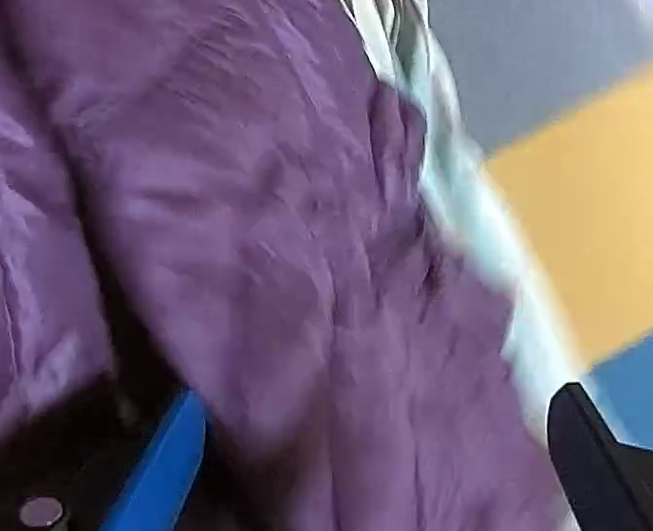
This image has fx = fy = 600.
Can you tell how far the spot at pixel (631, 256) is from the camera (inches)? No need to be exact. 32
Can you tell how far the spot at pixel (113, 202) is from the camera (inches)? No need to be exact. 5
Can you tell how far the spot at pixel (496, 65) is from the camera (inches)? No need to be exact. 32
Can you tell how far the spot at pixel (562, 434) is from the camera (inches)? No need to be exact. 4
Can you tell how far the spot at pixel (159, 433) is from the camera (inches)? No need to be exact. 4
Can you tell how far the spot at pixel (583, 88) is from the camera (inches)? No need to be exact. 31
